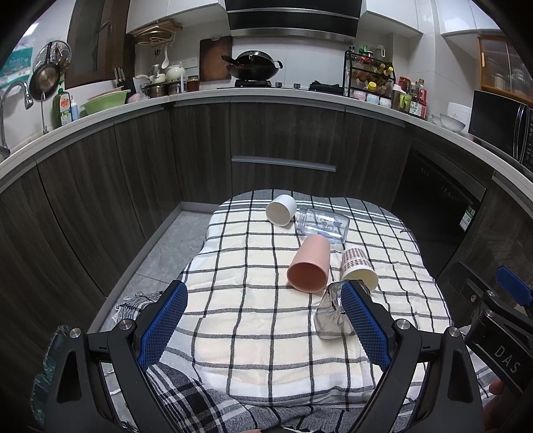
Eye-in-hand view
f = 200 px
Of the white cup at 280,211 and the pink cup at 308,271, the one nearer the lens is the pink cup.
The physical width of the white cup at 280,211 comes out to 8 cm.
A grasp on the pink cup at 308,271 requires a jaw opening of about 6 cm.
